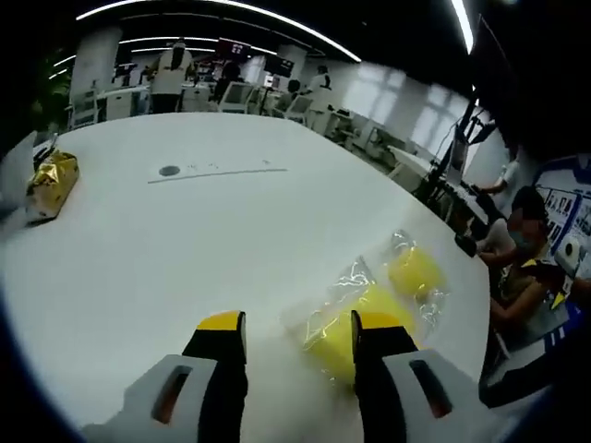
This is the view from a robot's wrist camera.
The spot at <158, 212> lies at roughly 0.213 m from the camera.
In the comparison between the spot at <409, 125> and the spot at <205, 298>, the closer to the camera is the spot at <205, 298>.
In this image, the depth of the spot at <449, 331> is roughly 0.194 m.
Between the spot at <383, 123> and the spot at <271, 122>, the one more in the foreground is the spot at <271, 122>.
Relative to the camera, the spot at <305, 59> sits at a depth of 4.807 m.
